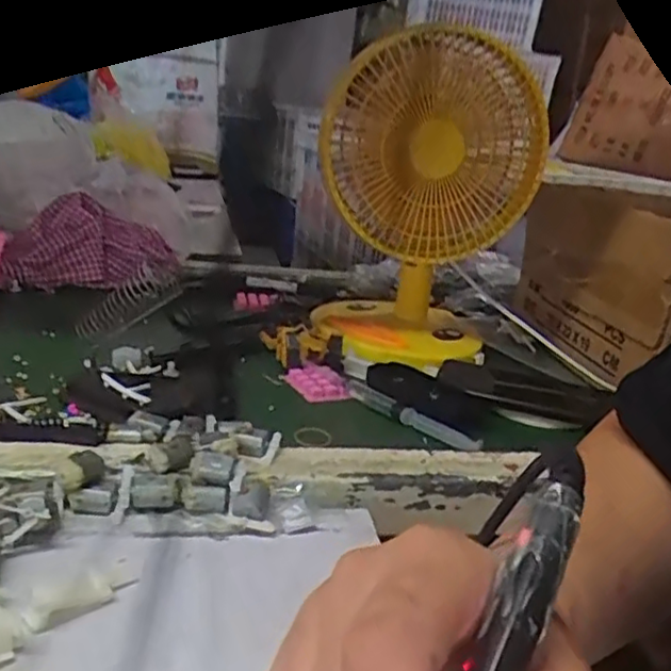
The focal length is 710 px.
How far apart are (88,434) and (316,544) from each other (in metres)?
0.18

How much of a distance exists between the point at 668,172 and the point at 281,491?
147.0 cm

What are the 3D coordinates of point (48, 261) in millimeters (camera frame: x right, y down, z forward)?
(-351, -91, 873)

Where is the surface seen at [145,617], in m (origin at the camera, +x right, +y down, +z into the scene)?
(-0.098, 0.145, 0.367)

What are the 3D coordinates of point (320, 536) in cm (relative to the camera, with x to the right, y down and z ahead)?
(-1.0, 12.5, 44.5)

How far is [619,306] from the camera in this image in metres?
0.72

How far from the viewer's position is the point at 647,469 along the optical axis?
0.39 metres

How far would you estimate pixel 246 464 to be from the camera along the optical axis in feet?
1.57

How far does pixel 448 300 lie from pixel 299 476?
482 mm

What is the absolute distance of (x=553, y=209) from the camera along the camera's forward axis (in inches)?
34.81

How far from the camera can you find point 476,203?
2.338ft

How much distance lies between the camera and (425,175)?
690mm

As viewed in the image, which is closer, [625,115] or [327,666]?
[327,666]

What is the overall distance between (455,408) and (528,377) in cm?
13.0

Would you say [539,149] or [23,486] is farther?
[539,149]

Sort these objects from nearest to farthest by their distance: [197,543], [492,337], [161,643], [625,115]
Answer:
[161,643]
[197,543]
[492,337]
[625,115]

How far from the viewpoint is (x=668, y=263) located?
2.345 ft

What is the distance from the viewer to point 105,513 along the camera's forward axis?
1.448 ft

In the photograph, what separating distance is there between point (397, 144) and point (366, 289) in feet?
1.14

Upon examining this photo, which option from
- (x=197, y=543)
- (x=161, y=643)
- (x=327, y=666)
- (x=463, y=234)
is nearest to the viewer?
(x=327, y=666)

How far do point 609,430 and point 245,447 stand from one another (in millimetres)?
237

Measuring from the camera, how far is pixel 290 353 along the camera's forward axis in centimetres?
66.7

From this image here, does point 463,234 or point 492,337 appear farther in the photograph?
point 492,337
